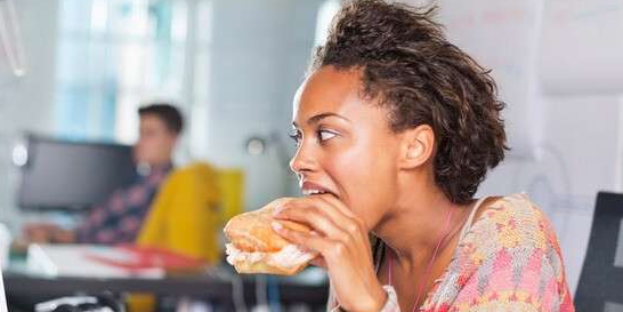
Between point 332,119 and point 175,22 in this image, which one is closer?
point 332,119

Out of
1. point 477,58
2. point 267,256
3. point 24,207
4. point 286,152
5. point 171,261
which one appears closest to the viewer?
point 267,256

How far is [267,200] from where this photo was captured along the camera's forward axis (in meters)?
7.60

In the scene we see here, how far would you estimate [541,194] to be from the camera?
2.81 meters

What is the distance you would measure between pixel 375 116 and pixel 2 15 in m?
0.99

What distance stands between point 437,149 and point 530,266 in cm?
26

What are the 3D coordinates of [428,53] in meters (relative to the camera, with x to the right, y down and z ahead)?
(0.17, -0.15, 1.52)

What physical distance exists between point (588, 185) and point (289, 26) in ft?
16.6

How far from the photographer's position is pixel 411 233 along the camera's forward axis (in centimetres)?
161

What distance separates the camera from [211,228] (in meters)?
4.50

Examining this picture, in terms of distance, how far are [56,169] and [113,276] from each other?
1549 mm

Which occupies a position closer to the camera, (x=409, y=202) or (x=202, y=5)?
(x=409, y=202)

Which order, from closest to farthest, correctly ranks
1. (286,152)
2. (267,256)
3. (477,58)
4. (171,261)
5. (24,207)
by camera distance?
(267,256) → (477,58) → (171,261) → (24,207) → (286,152)

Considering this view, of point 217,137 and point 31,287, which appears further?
point 217,137

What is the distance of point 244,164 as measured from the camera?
7432 millimetres

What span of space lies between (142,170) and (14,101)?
2209 mm

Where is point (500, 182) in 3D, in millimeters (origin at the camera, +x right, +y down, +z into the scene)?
(554, 77, 3051)

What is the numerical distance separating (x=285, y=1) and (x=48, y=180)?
3.19 m

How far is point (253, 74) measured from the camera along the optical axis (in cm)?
744

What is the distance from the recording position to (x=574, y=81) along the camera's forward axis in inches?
102

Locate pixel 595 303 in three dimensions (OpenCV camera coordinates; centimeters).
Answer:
(49, 25, 179)

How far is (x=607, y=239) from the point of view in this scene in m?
1.81

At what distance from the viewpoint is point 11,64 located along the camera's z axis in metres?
2.08
